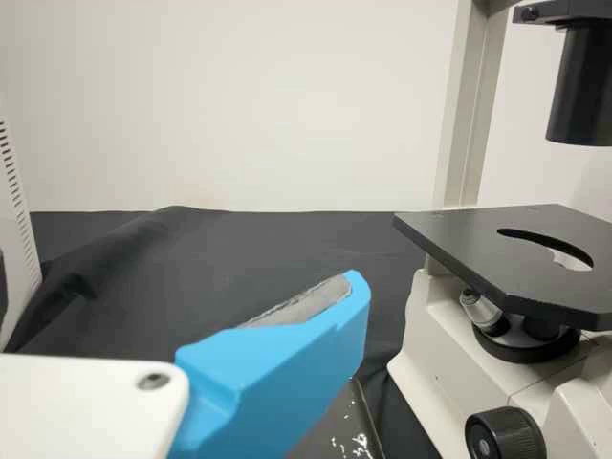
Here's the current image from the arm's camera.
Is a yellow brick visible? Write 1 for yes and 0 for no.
0
How far does the stage located at (516,253) sit from the spot at (402,57)? Answer in centimetres. Don't guess: give 'NOT_FOUND' if it isn't shown.
Around 78.5 centimetres.
